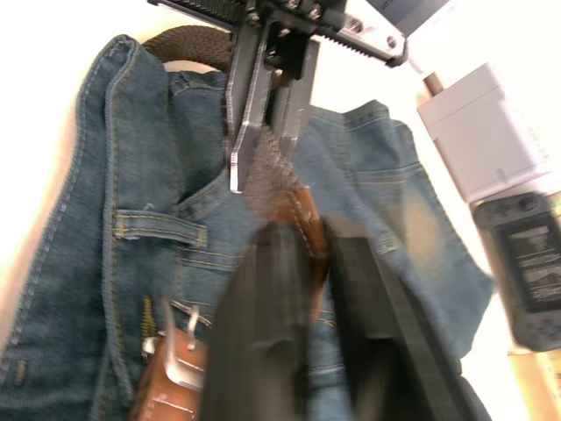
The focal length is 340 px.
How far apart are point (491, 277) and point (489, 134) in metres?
0.225

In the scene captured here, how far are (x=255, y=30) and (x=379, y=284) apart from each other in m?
0.111

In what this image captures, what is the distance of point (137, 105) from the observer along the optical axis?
203 mm

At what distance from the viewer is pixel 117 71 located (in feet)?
0.658

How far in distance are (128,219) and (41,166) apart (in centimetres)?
5.7

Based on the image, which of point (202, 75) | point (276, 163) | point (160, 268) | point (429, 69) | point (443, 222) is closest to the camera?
point (276, 163)

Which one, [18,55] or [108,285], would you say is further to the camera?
[18,55]

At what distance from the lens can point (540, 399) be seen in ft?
1.344

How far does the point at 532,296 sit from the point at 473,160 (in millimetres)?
217

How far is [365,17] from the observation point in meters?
0.143

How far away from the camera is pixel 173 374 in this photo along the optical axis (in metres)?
0.129

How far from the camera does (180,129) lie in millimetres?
226

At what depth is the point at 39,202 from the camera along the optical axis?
0.169 metres

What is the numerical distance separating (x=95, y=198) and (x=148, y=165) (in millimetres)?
35

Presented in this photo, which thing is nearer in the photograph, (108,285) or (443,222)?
(108,285)

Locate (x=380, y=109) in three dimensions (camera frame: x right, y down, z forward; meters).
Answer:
(0.117, -0.114, 0.409)

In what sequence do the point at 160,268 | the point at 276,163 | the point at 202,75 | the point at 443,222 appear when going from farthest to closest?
the point at 443,222 → the point at 202,75 → the point at 160,268 → the point at 276,163

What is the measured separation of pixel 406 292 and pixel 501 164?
22.27 inches

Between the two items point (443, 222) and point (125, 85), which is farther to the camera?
point (443, 222)

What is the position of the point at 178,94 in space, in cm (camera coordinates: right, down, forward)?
(-7.0, -7.6, 23.5)

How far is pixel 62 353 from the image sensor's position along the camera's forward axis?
13.7cm

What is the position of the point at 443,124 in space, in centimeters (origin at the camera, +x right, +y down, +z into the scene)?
(27.6, -13.9, 58.7)

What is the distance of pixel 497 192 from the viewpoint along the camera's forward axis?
559 millimetres
